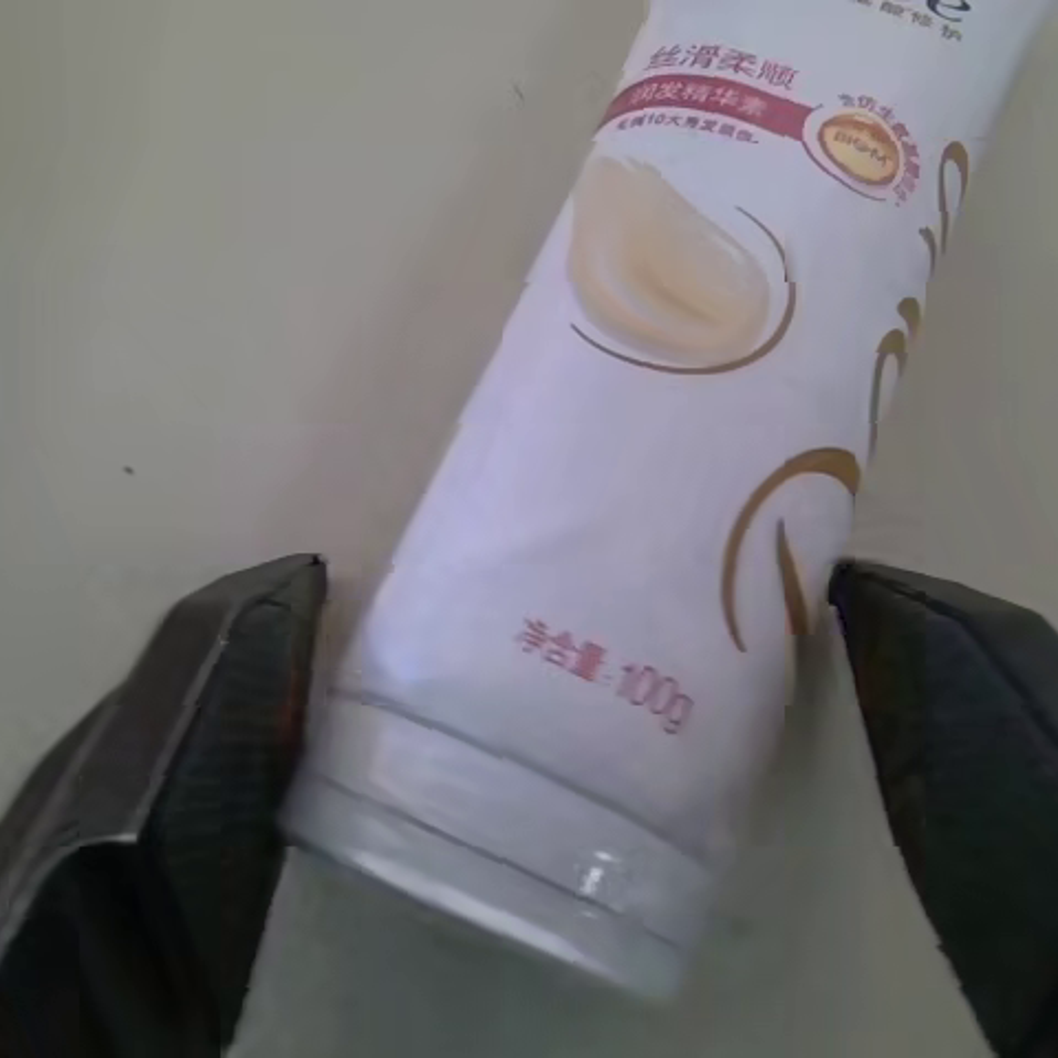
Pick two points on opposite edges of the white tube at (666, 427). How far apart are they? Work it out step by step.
Real size: about 4.1 cm
Edge pixels: (494, 360), (851, 499)
Apparent size = sqrt((851 - 494)^2 + (499 - 360)^2) = 383 px
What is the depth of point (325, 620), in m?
0.107
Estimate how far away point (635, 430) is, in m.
0.086
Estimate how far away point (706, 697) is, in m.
0.078
